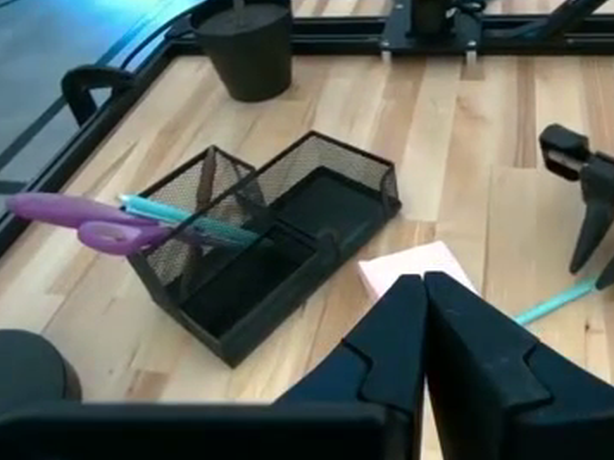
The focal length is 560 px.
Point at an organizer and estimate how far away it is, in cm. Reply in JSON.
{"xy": [299, 195], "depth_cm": 53.7}
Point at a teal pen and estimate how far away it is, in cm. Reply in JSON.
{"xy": [583, 286], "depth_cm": 43.2}
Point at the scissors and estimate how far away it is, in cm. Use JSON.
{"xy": [116, 233], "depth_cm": 35.7}
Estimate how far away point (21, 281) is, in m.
0.498
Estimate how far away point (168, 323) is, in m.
0.448
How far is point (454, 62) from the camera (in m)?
0.698
